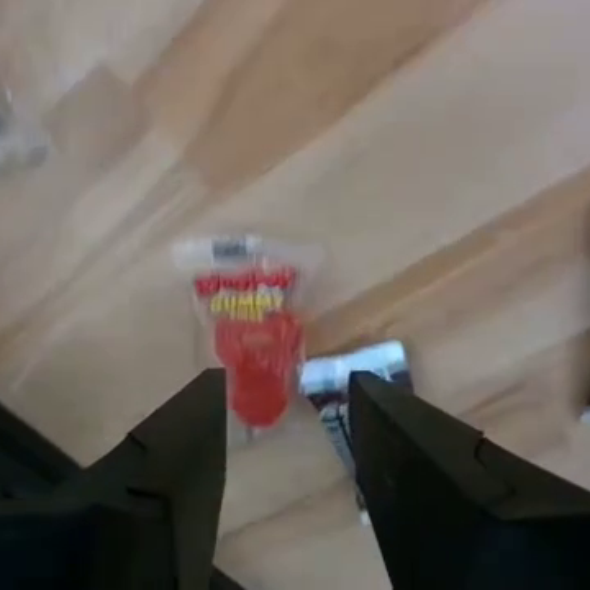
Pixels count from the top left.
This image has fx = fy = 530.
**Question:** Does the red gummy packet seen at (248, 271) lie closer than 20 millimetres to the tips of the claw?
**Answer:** no

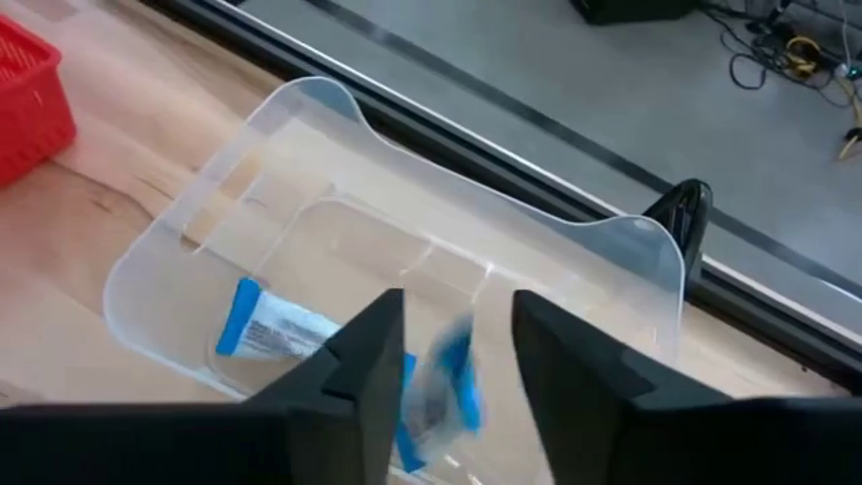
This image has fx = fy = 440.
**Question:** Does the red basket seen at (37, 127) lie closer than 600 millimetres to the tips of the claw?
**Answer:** yes

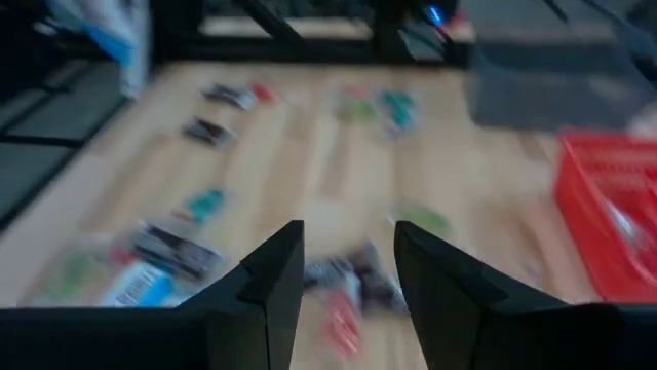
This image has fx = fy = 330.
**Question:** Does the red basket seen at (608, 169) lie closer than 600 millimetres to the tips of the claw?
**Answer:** yes

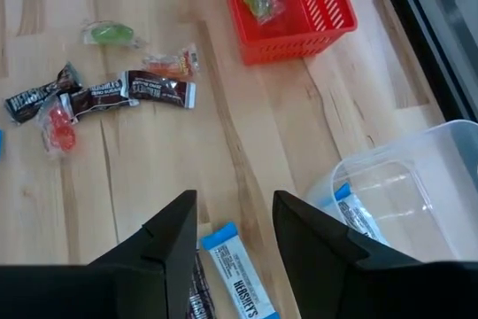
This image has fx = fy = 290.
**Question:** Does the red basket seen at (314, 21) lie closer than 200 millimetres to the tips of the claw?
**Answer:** no

